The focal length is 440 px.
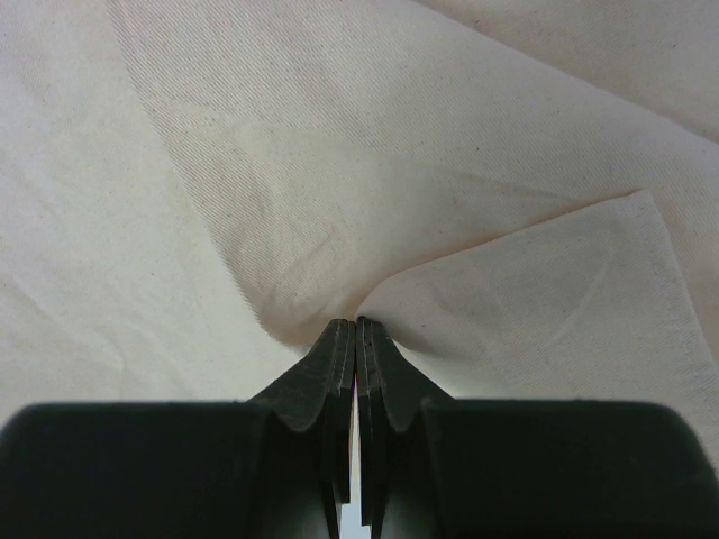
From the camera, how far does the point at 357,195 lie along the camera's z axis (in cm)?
14.5

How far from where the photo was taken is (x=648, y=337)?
0.148 m

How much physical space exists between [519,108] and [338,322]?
83 millimetres

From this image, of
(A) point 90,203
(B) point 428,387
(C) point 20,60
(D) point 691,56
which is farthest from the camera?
(A) point 90,203

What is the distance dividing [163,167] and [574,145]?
138 mm

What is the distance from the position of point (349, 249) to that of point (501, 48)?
3.02 inches

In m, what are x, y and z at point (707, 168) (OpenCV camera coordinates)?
(0.100, -0.028, 0.125)

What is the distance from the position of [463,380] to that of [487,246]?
5.4cm

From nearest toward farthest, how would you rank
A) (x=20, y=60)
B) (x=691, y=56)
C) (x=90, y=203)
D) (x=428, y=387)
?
(x=428, y=387), (x=691, y=56), (x=20, y=60), (x=90, y=203)

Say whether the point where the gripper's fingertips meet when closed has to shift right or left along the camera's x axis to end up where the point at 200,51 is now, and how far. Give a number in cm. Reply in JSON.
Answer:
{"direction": "left", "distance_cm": 4.5}

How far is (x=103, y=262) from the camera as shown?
192 mm

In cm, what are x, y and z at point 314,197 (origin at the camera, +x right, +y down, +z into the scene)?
(-1.5, -2.4, 14.9)

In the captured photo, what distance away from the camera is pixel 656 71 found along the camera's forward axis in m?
0.118

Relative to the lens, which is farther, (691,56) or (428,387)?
(691,56)

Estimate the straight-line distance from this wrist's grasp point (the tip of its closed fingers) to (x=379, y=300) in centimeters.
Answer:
1.4

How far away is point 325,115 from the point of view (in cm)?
13.7

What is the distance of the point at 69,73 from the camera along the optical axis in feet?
0.480

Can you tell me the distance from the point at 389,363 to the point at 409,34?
0.092m

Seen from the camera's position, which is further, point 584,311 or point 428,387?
point 584,311

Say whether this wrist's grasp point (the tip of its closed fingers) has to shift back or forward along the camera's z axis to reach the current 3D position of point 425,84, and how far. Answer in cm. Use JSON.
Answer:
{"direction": "back", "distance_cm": 2.0}

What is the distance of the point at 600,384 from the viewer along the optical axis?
0.514 ft

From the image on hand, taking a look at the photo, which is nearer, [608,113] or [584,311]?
[608,113]

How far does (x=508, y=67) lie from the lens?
0.414 feet

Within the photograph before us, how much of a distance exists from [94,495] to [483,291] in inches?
5.35

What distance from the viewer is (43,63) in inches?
5.76

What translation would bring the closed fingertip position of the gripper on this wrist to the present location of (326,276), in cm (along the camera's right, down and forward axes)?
(-0.8, -1.6, 1.2)

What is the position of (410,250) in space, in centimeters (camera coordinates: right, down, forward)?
(1.8, -0.6, 15.3)
